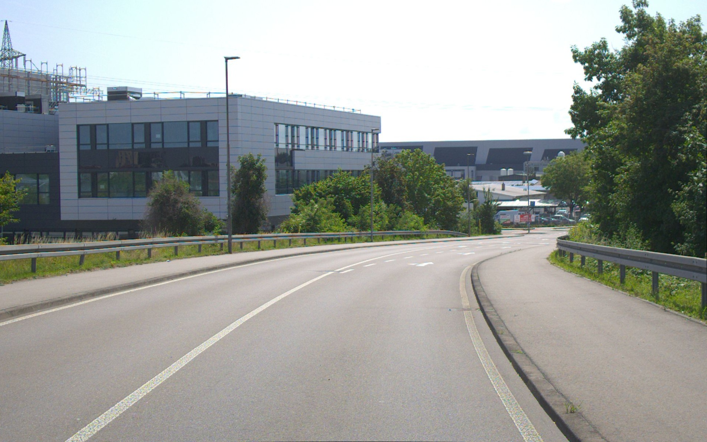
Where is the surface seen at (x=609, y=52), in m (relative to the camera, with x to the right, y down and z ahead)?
(10.55, -6.65, 51.54)

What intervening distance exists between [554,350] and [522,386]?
225 centimetres

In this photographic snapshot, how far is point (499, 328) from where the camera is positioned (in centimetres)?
1681

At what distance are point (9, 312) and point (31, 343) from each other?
3.38 meters

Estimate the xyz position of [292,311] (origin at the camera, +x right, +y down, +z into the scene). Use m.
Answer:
(-0.91, 1.47, 19.59)

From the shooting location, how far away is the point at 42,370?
11.9 metres

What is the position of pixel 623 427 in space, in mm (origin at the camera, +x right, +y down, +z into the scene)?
(1809, 1391, 8383)

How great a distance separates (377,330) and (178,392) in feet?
19.8

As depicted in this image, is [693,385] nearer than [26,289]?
Yes

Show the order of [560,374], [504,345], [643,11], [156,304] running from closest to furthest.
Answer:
1. [560,374]
2. [504,345]
3. [156,304]
4. [643,11]

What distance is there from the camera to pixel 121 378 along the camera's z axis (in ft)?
37.2

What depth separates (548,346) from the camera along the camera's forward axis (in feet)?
44.7

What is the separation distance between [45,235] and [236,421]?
73.2 feet

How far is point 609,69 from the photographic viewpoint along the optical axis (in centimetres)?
5154

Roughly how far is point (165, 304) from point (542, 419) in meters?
12.3

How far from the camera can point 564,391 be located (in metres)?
10.2

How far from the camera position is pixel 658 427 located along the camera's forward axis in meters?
8.33

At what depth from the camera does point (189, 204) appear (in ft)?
193

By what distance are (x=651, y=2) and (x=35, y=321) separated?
3800 cm

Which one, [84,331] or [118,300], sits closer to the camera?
[84,331]

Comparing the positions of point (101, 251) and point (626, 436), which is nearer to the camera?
point (626, 436)

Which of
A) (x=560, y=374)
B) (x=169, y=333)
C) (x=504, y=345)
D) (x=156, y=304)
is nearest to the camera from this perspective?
(x=560, y=374)

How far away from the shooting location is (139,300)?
70.8 feet
